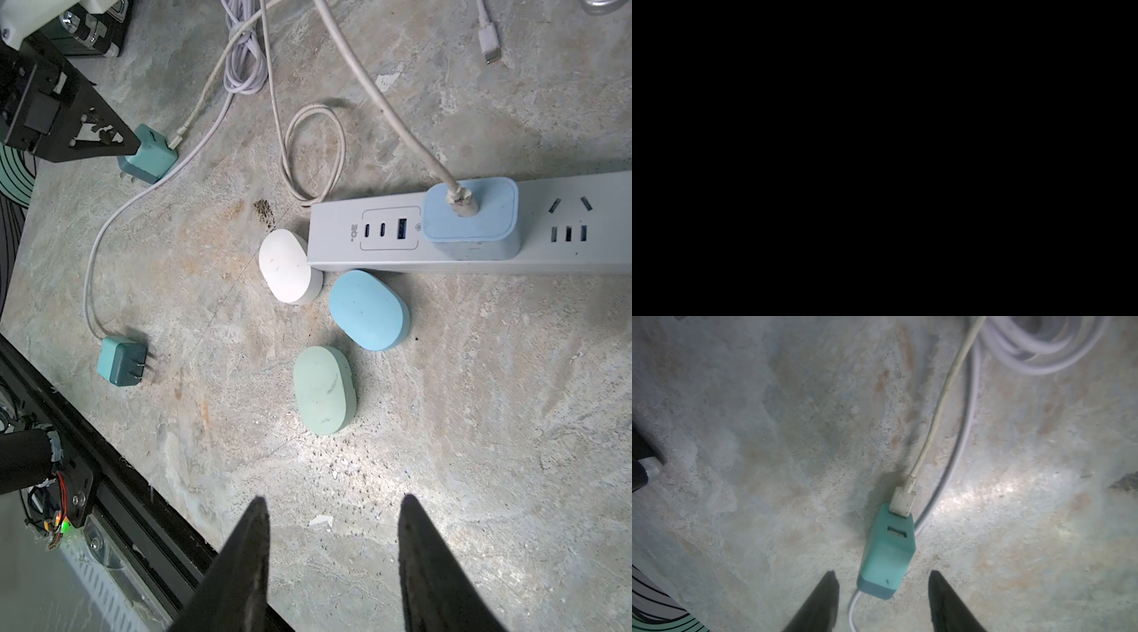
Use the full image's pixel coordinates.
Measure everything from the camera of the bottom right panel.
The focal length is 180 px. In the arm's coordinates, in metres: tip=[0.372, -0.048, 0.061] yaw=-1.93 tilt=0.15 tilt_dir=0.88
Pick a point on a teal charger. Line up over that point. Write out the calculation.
Teal charger: at (888, 551)
Where the gripper would land: (885, 554)
Error right in the picture ≈ 0.002 m
Error up in the picture ≈ 0.002 m
Picture right, in the arm's axes = (cos(yaw), sin(yaw)) = (cos(-1.93), sin(-1.93)) = (-0.352, -0.936)
Picture up, in the arm's axes = (-sin(yaw), cos(yaw)) = (0.936, -0.352)
Move = error right * picture right + error up * picture up = 0.002 * (-0.352, -0.936) + 0.002 * (0.936, -0.352) = (0.001, -0.003) m
Goal = tip + move = (0.372, -0.048) + (0.001, -0.003) = (0.373, -0.051) m
Distance to move = sqrt(0.001^2 + (-0.003)^2) = 0.003 m
Lined up to begin with (within 0.02 m)? 0.003 < 0.02, so yes
